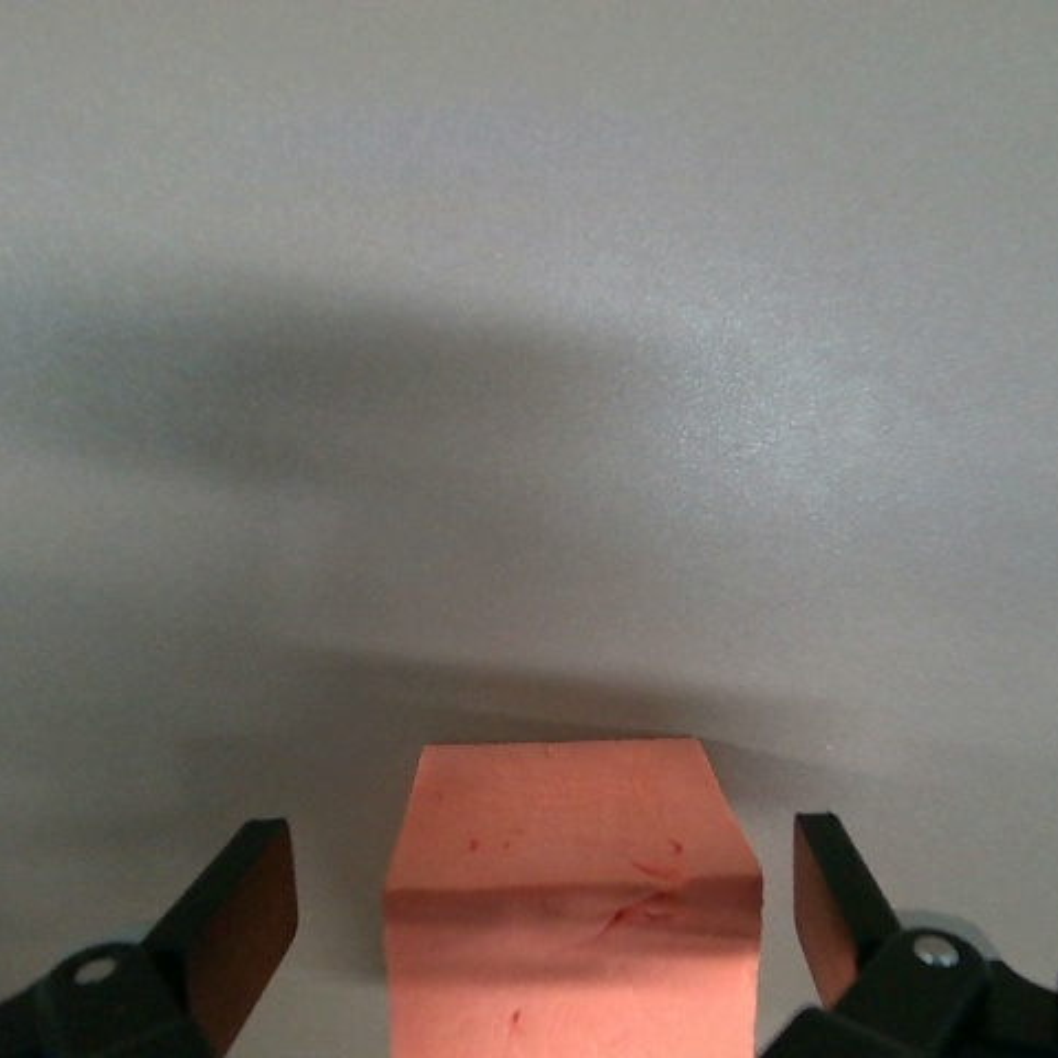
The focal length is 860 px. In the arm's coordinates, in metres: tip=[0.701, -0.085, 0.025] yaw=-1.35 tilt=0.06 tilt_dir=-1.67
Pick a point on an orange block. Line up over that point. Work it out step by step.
Orange block: at (576, 898)
Going straight down, the gripper lands at: (546, 842)
Error right in the picture ~ 0.004 m
Error up in the picture ~ 0.006 m, after correcting for the viewing angle (in raw pixels, the point is below the landing spot)
Picture right, in the arm's axes = (cos(yaw), sin(yaw)) = (cos(-1.35), sin(-1.35)) = (0.219, -0.976)
Picture up, in the arm's axes = (-sin(yaw), cos(yaw)) = (0.976, 0.219)
Move = error right * picture right + error up * picture up = 0.004 * (0.219, -0.976) + 0.006 * (0.976, 0.219) = (0.007, -0.003) m
Goal = tip + move = (0.701, -0.085) + (0.007, -0.003) = (0.708, -0.088) m
Length of the move = sqrt(0.007**2 + (-0.003)**2) = 0.008 m
Lined up to begin with (within 0.02 m)? 0.008 < 0.02, so yes
